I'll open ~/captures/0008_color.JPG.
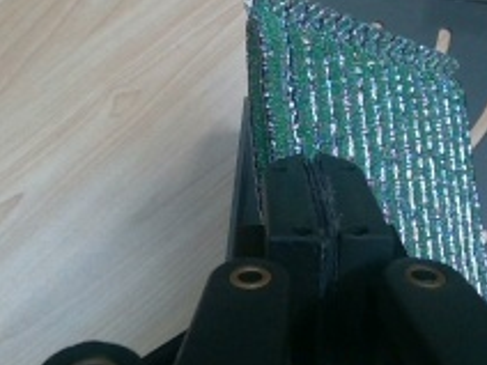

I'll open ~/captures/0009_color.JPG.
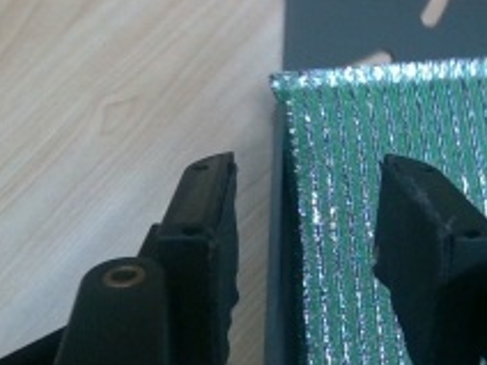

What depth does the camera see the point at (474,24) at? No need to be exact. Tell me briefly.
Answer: Measured from the camera, the point at (474,24) is 21 cm away.
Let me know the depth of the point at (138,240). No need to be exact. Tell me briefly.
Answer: The point at (138,240) sits 21 cm from the camera.
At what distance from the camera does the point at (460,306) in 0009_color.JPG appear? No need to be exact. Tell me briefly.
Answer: The distance between the lens and the point at (460,306) in 0009_color.JPG is 8 cm.
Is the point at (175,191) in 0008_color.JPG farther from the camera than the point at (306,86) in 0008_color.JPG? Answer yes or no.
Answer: yes
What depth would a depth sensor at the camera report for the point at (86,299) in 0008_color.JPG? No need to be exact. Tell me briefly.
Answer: From where the picture was taken, the point at (86,299) in 0008_color.JPG is about 25 cm away.
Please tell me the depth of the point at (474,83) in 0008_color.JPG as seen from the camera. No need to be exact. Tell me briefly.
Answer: The depth of the point at (474,83) in 0008_color.JPG is 28 cm.
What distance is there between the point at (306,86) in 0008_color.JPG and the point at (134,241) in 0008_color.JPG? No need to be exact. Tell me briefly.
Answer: Between the point at (306,86) in 0008_color.JPG and the point at (134,241) in 0008_color.JPG, the distance is 16 cm.
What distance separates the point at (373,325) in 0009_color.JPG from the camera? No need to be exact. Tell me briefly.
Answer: Looking through the camera, the point at (373,325) in 0009_color.JPG is about 17 cm away.
